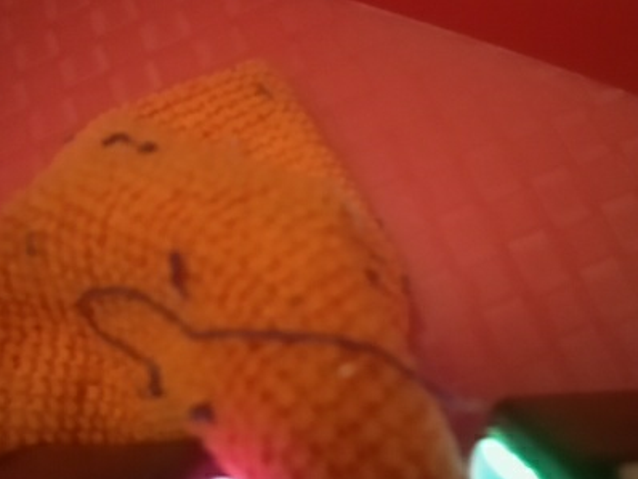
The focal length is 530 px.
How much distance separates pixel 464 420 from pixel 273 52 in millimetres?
74

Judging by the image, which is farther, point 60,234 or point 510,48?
point 510,48

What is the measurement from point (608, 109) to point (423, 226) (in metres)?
0.040

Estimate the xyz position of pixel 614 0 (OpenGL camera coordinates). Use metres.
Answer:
(0.048, 0.039, -0.083)

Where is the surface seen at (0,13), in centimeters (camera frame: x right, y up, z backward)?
(-6.6, 4.7, -11.2)

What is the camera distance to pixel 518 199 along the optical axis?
0.088 m

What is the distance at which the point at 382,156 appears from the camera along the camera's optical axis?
93 millimetres

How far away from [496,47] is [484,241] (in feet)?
0.124

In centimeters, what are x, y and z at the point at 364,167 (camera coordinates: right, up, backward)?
(0.8, 1.3, -9.3)

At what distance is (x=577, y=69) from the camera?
0.307ft

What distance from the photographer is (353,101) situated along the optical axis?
9.7 centimetres

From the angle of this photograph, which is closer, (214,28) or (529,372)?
(529,372)

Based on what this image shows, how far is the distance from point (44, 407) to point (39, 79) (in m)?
0.069

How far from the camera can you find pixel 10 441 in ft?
0.208

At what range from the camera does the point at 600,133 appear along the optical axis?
0.090 metres

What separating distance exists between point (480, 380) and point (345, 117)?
0.051 metres

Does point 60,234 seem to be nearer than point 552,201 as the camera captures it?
Yes

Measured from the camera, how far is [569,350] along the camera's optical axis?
0.260 feet

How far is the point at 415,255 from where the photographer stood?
0.087m

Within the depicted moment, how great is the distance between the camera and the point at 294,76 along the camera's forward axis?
0.327 feet
